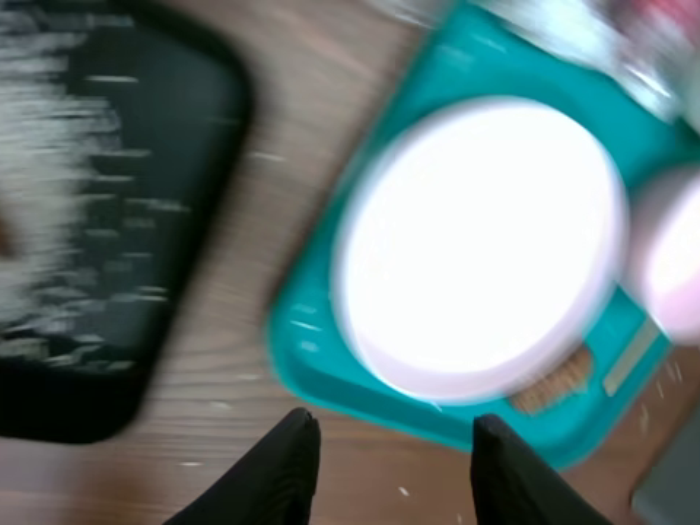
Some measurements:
**If we cropped this photo down to only its left half, would the part of the large round white plate at 477,257 still be in it? Return JSON.**
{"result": "no"}

**Taking x to grow rightward, would the offset dx = x_centre - x_object for the black tray at 63,398 be positive or negative? Return JSON.**
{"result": "positive"}

